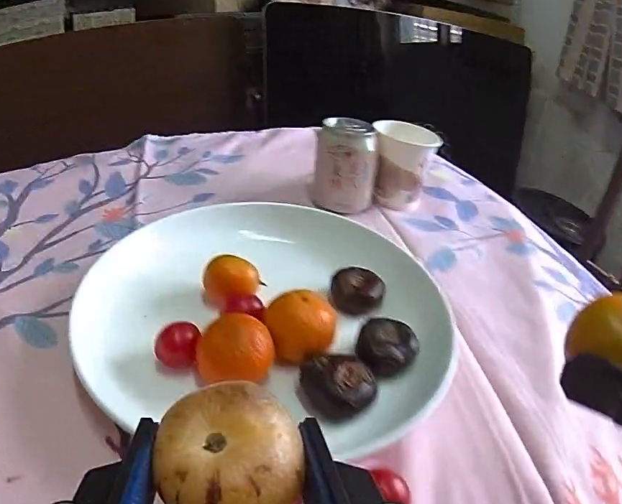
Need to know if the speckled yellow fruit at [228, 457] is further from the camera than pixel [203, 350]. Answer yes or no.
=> no
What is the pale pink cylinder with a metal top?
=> It is a drink can.
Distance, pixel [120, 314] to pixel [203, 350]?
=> roughly 8.6cm
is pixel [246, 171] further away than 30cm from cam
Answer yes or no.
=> yes
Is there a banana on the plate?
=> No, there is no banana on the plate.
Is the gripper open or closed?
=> The gripper is closed around a round, yellow-tan fruit.
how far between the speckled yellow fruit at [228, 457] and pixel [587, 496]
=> roughly 26.3cm
